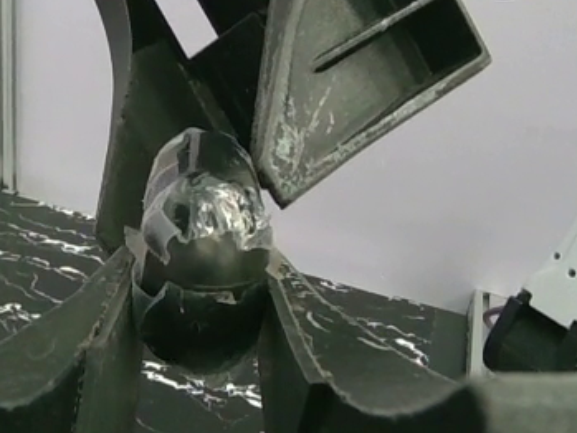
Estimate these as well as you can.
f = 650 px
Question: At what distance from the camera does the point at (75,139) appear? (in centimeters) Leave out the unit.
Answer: 95.2

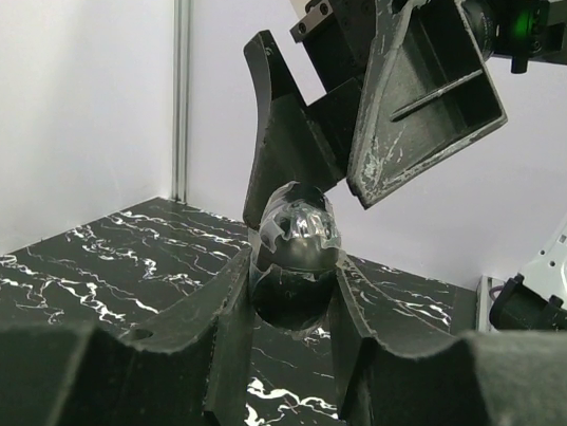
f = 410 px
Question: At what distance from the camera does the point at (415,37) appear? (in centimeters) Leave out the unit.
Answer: 17.0

